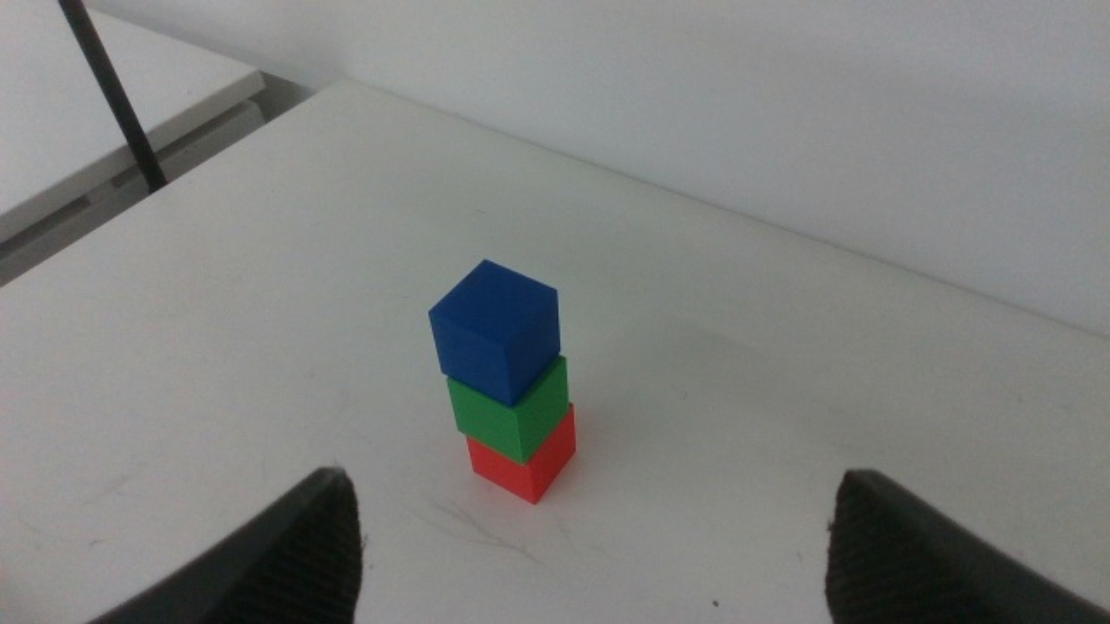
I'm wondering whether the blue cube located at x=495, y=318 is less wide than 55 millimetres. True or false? False.
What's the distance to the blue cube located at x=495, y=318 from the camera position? 411 millimetres.
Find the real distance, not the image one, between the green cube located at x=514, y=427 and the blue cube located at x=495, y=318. 68 millimetres.
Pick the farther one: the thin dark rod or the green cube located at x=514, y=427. The thin dark rod.
